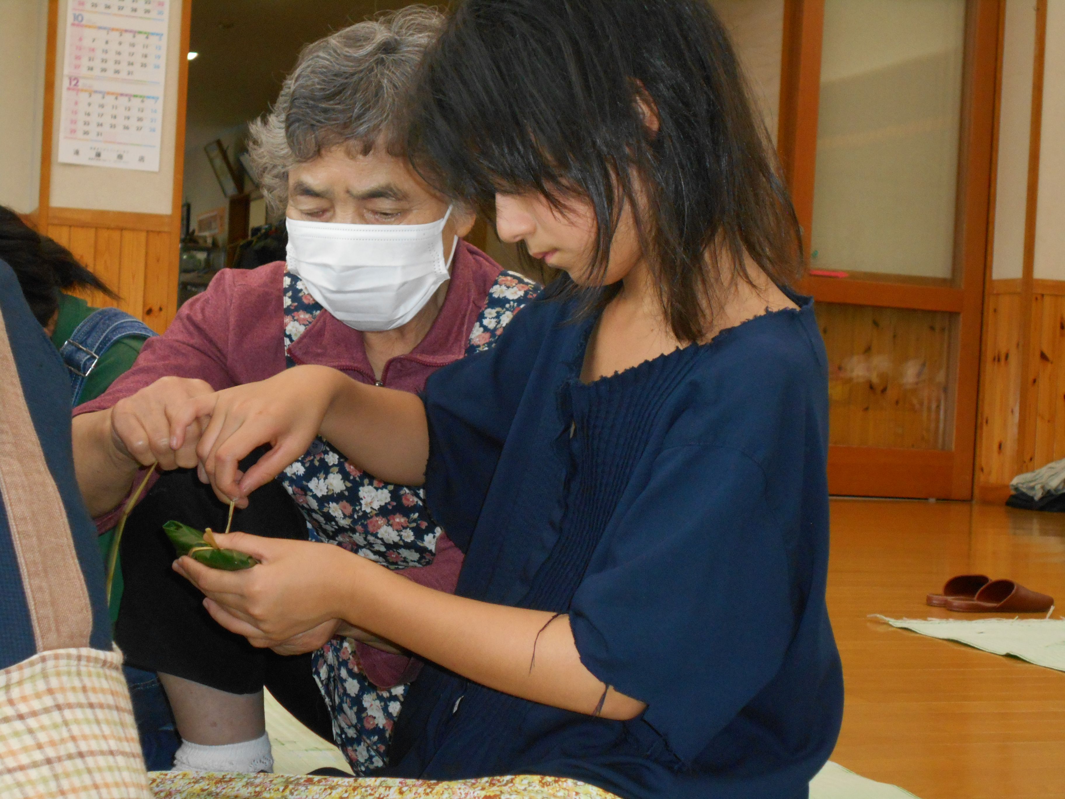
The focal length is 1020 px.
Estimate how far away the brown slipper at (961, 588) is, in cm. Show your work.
Opposite edges: (926, 597), (989, 581)
Real size across the line of sight ≈ 17.6 cm
Size in the image = √((989 − 926)² + (597 − 581)²) = 65 px
Distance = focal length × real size / size in the image = 1020 × 17.6 / 65 = 276.2 cm
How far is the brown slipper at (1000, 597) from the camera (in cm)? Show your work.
Opposite edges: (946, 601), (1054, 601)
Real size across the line of sight ≈ 28.1 cm
Size in the image = 1054 − 946 = 108 px
Distance = focal length × real size / size in the image = 1020 × 28.1 / 108 = 265.4 cm
